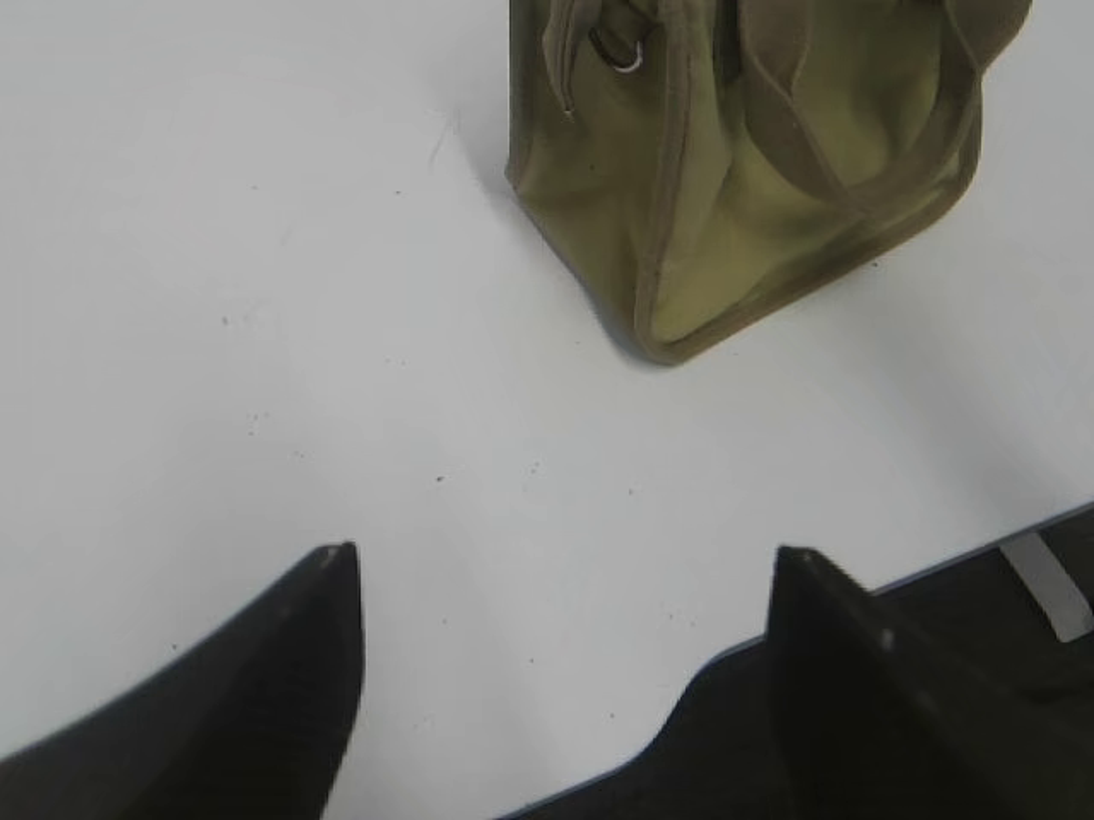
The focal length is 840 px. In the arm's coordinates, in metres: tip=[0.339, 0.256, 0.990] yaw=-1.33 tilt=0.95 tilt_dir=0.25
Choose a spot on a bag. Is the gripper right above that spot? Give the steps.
Bag: at (788, 187)
Going straight down, the gripper lands at: (562, 807)
Error right in the picture ≈ 0.101 m
Error up in the picture ≈ 0.242 m
Picture right, in the arm's axes = (cos(yaw), sin(yaw)) = (cos(-1.33), sin(-1.33)) = (0.238, -0.971)
Picture up, in the arm's axes = (-sin(yaw), cos(yaw)) = (0.971, 0.238)
Move = error right * picture right + error up * picture up = 0.101 * (0.238, -0.971) + 0.242 * (0.971, 0.238) = (0.259, -0.040) m
Target = tip + move = (0.339, 0.256) + (0.259, -0.040) = (0.598, 0.216) m
Length of the move = sqrt(0.259^2 + (-0.040)^2) = 0.262 m
Lined up (within 0.02 m)? 0.262 >= 0.02, so no
